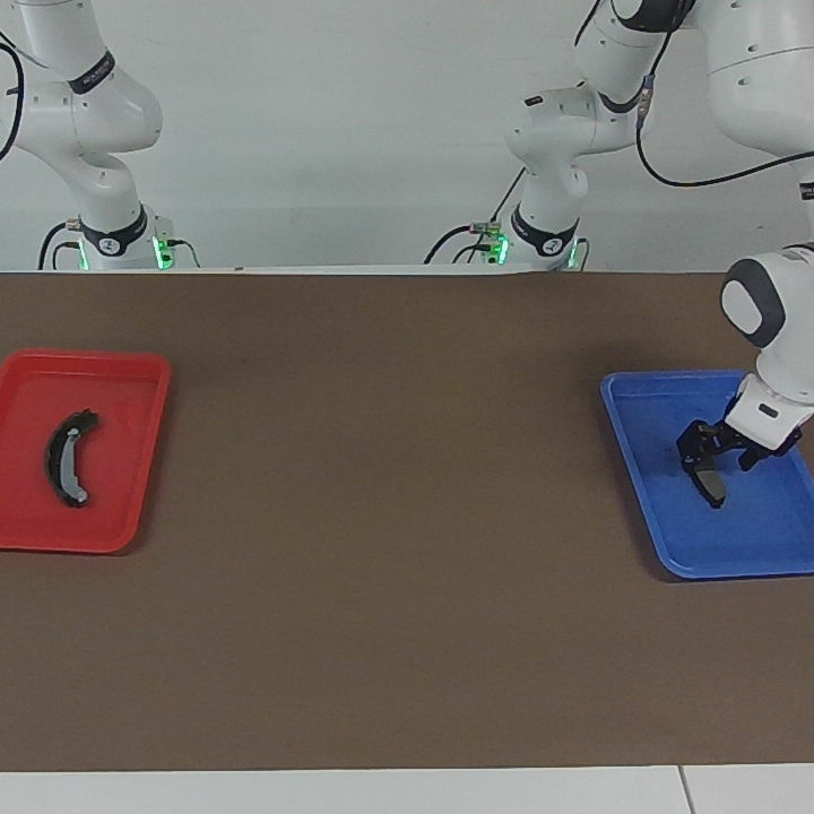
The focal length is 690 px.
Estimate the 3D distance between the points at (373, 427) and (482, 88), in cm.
100.9
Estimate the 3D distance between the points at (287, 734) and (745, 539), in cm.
66.9
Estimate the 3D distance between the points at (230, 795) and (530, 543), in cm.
49.0
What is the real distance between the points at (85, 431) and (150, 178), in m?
1.00
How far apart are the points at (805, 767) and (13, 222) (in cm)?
199.4
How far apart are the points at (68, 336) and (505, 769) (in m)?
0.90
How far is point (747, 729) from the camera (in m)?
0.81
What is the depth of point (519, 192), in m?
1.30
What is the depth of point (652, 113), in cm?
112.8
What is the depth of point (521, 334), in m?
1.17
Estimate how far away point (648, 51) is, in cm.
97.2
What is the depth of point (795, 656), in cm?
86.7
